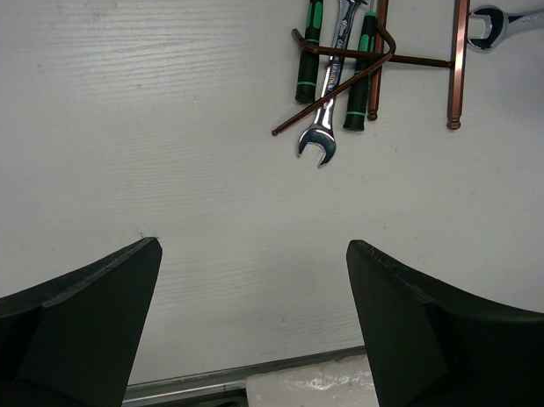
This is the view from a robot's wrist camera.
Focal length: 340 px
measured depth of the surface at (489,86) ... 318 millimetres
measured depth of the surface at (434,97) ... 312 millimetres
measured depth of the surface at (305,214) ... 312 millimetres
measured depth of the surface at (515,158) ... 334 millimetres
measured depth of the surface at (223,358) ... 325 millimetres
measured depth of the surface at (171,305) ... 309 millimetres
